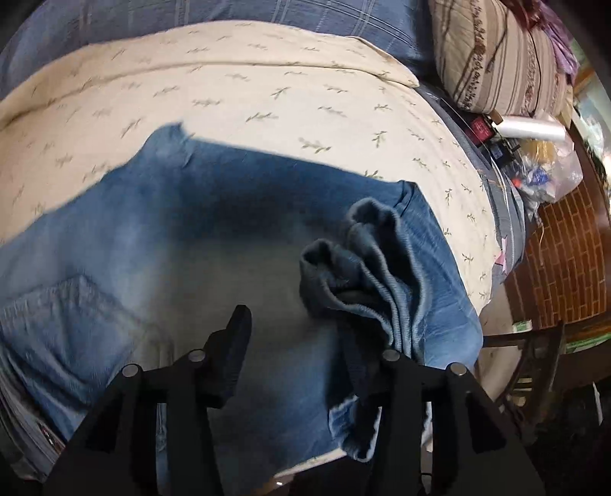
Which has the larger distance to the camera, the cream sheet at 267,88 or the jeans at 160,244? The cream sheet
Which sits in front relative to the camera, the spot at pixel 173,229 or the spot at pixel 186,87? The spot at pixel 173,229
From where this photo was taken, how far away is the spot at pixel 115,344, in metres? 0.094 meters
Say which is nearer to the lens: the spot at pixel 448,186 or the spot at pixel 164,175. The spot at pixel 164,175
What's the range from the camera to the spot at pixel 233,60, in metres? 0.188 meters
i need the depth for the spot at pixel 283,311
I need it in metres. 0.127 meters
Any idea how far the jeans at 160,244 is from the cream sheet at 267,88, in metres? 0.172 meters
